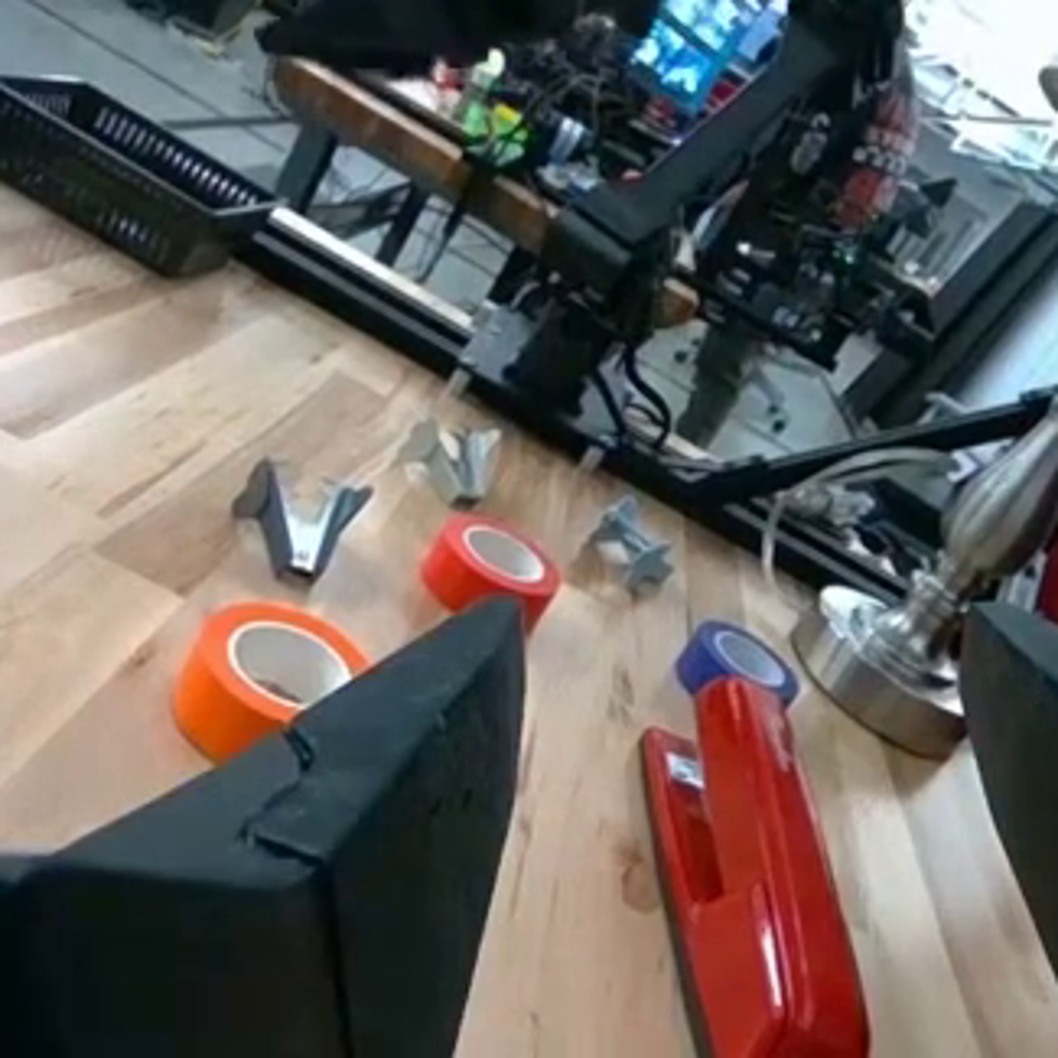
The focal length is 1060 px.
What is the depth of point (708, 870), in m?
0.401
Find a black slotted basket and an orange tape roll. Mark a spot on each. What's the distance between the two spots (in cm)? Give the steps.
Black slotted basket: at (76, 151), depth ≈ 60.4 cm
Orange tape roll: at (271, 655), depth ≈ 36.4 cm
Gap in the image plane ≈ 32.2 cm
Depth gap = 60.4 − 36.4 = 24.0 cm
Straight-line distance = √(gap in the image plane² + depth gap²) = √(32.2² + 24.0²) = 40.2 cm
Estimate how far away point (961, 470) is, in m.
0.783
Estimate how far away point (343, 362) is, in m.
0.684
